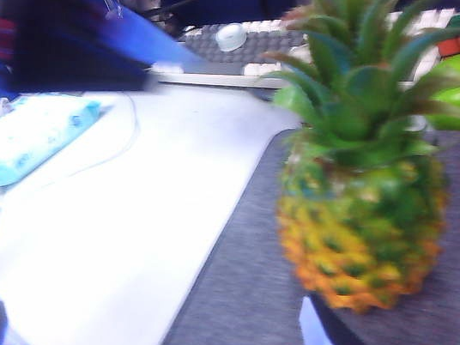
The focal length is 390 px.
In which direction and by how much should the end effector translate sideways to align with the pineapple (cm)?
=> right by 9.8
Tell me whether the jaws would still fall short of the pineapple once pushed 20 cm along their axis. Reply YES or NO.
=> NO
